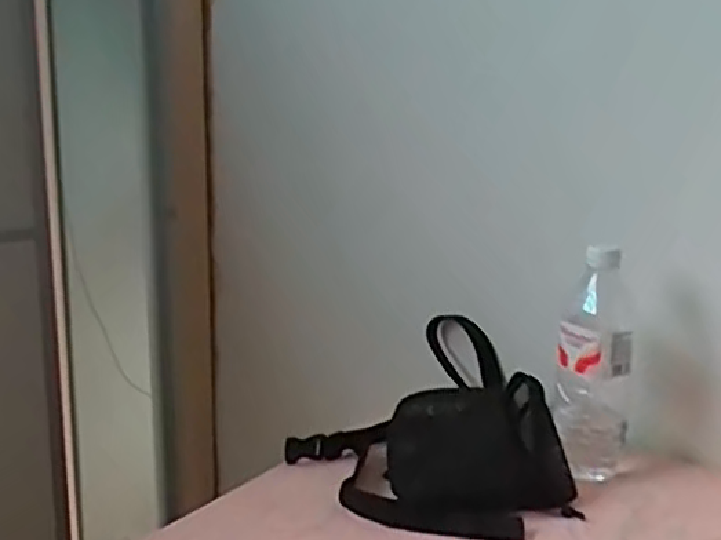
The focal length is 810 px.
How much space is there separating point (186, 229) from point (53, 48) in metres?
0.354

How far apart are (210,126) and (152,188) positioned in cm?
22.7

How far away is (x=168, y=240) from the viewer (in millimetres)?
1346

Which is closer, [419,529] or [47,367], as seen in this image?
[419,529]

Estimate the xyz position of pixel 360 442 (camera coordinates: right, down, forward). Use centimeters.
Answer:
(0.0, 17.5, 81.8)

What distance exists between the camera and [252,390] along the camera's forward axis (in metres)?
1.571

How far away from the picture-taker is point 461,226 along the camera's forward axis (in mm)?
1629

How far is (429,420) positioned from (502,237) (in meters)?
0.811

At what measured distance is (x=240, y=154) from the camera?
1.233 metres

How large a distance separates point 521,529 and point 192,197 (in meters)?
0.802

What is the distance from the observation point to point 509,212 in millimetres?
1520

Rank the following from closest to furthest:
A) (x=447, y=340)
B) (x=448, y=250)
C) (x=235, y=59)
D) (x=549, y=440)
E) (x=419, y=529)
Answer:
(x=419, y=529) < (x=549, y=440) < (x=447, y=340) < (x=235, y=59) < (x=448, y=250)

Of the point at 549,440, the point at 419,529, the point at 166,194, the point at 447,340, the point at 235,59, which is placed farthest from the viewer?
the point at 166,194

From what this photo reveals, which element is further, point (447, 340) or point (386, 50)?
point (386, 50)

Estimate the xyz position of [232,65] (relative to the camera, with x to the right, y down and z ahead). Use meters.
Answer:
(-0.192, -0.306, 1.205)

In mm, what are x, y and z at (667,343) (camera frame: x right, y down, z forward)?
(312, 75, 827)

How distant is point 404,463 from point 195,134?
592 mm

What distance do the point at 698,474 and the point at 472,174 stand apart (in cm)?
80.2

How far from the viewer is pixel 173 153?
3.979ft

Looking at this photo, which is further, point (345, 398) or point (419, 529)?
point (345, 398)

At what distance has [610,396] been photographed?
768 millimetres

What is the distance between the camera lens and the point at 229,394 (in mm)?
1498

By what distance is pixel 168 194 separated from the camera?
51.83 inches
